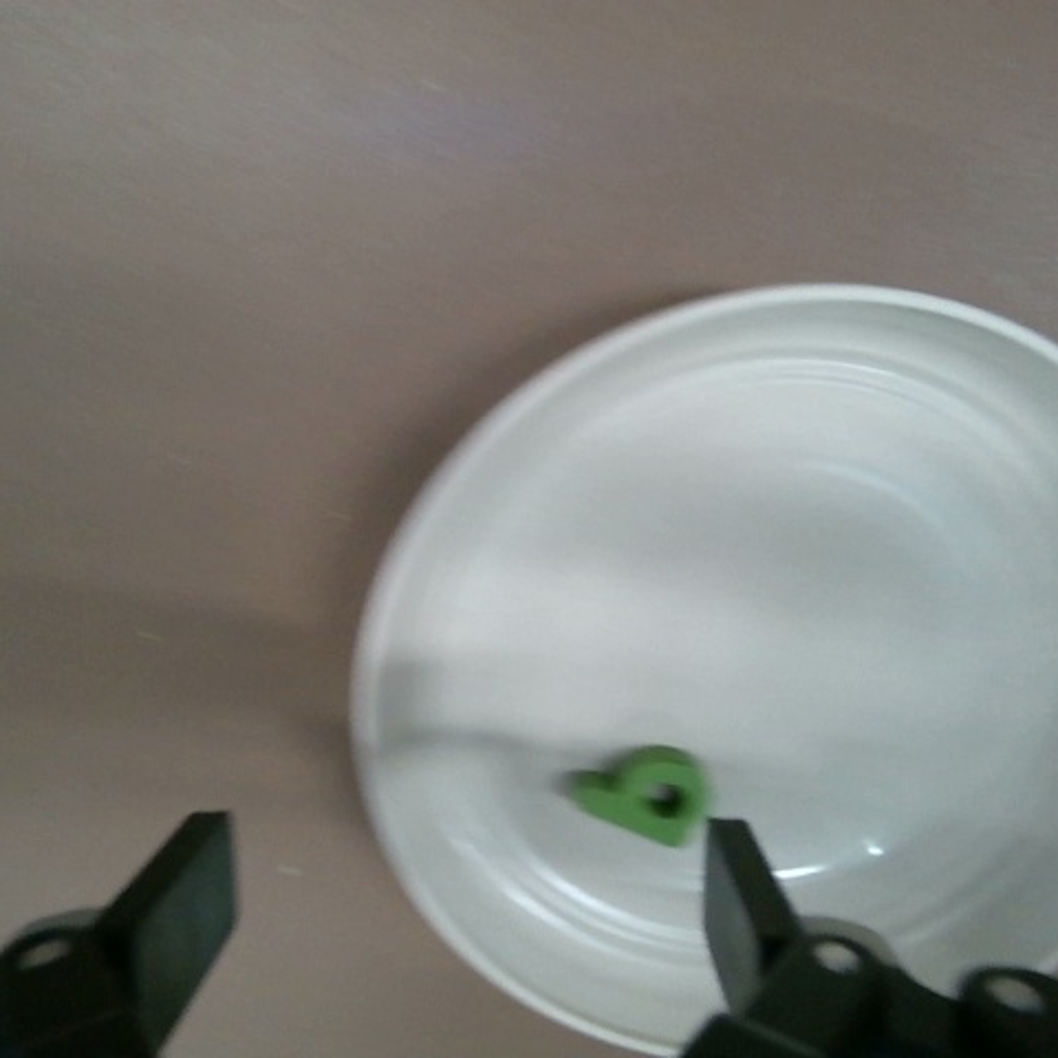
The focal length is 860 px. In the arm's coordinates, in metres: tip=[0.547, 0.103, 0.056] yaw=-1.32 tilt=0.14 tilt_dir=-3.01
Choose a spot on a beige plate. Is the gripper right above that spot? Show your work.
Beige plate: at (1054, 576)
Spot straight below the gripper: (490, 715)
Offset right in the picture ≈ 0.135 m
Offset up in the picture ≈ 0.038 m
Picture right, in the arm's axes = (cos(yaw), sin(yaw)) = (cos(-1.32), sin(-1.32)) = (0.248, -0.969)
Picture up, in the arm's axes = (-sin(yaw), cos(yaw)) = (0.969, 0.248)
Move = offset right × picture right + offset up × picture up = 0.135 × (0.248, -0.969) + 0.038 × (0.969, 0.248) = (0.070, -0.121) m
Target = tip + move = (0.547, 0.103) + (0.070, -0.121) = (0.617, -0.018) m
Distance to move = √(0.070² + (-0.121)²) = 0.140 m
Lined up (within 0.02 m)? 0.140 ≥ 0.02, so no
